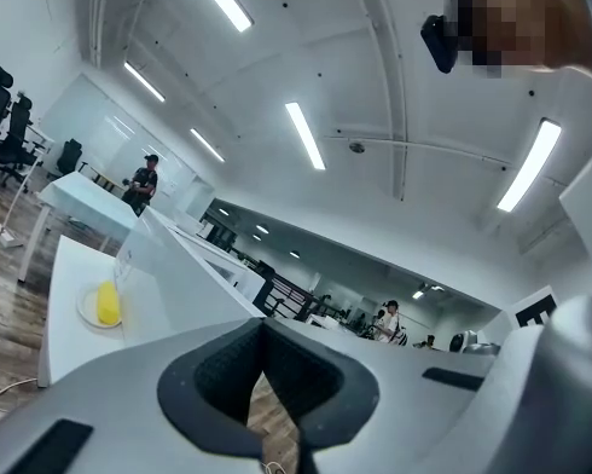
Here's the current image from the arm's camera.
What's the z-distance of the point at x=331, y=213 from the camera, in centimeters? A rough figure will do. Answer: Measured from the camera, the point at x=331, y=213 is 394 cm away.
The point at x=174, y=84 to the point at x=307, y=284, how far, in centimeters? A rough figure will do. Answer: As the crow flies, the point at x=174, y=84 to the point at x=307, y=284 is 670 cm.
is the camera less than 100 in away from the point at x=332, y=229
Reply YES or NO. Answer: NO
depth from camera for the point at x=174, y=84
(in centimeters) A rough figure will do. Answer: The point at x=174, y=84 appears at a camera distance of 316 cm.
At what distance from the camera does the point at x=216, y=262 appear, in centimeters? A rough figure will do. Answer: Measured from the camera, the point at x=216, y=262 is 52 cm away.
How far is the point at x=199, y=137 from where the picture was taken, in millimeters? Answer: The estimated depth of the point at x=199, y=137 from the camera is 3802 mm.
